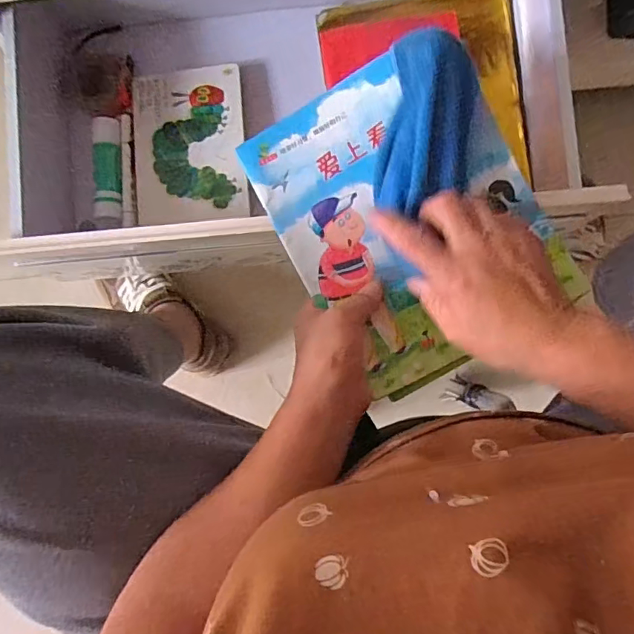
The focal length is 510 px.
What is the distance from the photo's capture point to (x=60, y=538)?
312 millimetres

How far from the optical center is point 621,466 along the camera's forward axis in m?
0.226

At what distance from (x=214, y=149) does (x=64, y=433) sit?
1.214ft

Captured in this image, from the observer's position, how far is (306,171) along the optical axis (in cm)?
45.5

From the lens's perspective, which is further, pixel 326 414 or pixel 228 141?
pixel 228 141

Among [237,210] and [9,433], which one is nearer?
[9,433]

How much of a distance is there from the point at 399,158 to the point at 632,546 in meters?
0.305

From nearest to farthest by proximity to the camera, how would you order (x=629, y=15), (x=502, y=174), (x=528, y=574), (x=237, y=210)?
(x=528, y=574) < (x=502, y=174) < (x=237, y=210) < (x=629, y=15)

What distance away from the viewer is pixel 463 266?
35.9 centimetres

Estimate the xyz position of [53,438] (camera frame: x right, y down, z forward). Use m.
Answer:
(-0.165, 0.076, 0.322)

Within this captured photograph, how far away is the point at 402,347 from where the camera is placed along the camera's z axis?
0.432m

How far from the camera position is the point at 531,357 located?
34.3cm

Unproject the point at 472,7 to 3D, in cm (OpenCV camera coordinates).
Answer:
(17.2, -34.2, 56.9)

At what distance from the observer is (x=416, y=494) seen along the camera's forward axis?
0.789ft

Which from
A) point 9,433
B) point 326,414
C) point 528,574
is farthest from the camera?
point 326,414

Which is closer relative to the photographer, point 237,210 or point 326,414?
point 326,414

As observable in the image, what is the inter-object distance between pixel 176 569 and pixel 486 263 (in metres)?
0.276

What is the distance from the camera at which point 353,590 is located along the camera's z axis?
0.198m

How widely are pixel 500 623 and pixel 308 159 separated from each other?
378mm

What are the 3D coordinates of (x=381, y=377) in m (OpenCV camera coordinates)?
(0.052, 0.049, 0.418)

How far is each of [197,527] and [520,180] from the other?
1.195 feet

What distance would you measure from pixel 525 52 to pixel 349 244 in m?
0.312

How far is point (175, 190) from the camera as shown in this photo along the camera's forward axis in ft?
1.910
